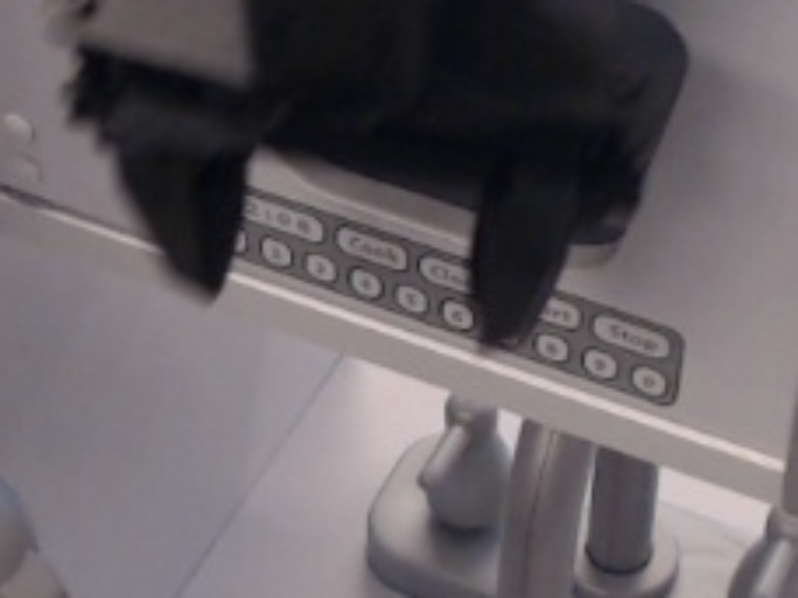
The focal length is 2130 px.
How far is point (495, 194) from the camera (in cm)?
35.5
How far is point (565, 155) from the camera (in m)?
0.353
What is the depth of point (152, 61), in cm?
35.1
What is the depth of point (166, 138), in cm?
36.2
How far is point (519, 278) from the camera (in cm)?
37.2
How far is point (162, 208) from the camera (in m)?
0.376
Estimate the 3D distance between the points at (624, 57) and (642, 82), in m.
0.006
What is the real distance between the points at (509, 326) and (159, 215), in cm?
6.7
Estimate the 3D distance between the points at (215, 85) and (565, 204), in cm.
6.5
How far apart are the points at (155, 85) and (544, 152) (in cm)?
6.7
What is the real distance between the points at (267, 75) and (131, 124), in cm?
3.0
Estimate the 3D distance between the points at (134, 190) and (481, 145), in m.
0.062
